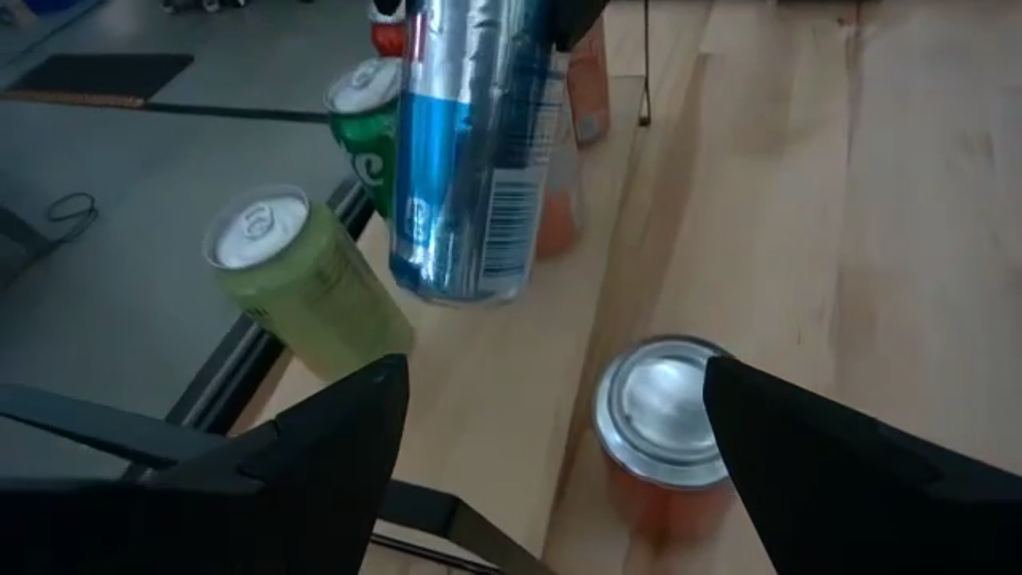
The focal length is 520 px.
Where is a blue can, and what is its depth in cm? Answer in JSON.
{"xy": [484, 69], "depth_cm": 14.6}
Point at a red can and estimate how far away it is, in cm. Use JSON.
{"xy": [388, 31], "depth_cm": 35.0}
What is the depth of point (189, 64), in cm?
286.3
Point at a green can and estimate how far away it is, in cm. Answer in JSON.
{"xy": [296, 277], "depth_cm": 24.4}
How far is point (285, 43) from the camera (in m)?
2.752
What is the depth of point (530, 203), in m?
0.168
